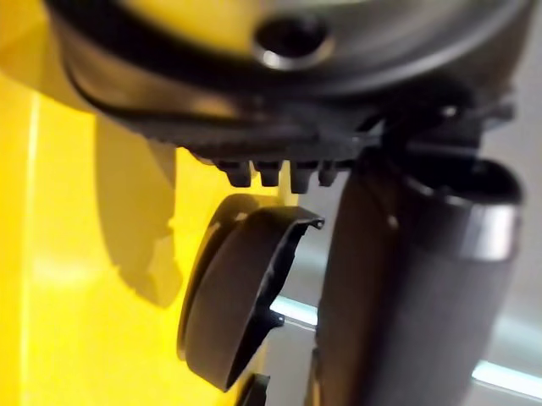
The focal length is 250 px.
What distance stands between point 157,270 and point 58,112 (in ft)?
0.251

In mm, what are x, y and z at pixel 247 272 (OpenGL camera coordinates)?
(-19, -32, -145)

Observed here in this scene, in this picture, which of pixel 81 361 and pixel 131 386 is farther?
pixel 131 386

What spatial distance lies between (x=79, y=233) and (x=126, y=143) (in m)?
0.033

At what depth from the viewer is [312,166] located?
3.79 inches

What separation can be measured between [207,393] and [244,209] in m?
0.173

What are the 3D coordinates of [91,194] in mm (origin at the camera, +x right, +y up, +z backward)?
(-58, 7, -78)

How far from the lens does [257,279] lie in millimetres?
144

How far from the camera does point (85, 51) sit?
4.2cm

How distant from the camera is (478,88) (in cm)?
4.8

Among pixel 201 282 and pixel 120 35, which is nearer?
pixel 120 35

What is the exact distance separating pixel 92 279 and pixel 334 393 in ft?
0.275

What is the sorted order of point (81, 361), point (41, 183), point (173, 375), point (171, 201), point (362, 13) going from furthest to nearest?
1. point (173, 375)
2. point (171, 201)
3. point (81, 361)
4. point (41, 183)
5. point (362, 13)

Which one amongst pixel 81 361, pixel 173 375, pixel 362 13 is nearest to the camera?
pixel 362 13

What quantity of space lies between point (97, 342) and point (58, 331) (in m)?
0.021

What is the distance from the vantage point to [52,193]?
67 mm

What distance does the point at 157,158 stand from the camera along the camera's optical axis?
0.335ft

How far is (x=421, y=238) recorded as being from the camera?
0.041 meters

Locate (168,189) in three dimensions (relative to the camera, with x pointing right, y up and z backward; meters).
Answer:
(-0.050, 0.012, -0.114)

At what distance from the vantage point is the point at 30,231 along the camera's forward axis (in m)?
0.064

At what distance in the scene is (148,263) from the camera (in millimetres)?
113

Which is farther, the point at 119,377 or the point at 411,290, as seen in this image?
the point at 119,377
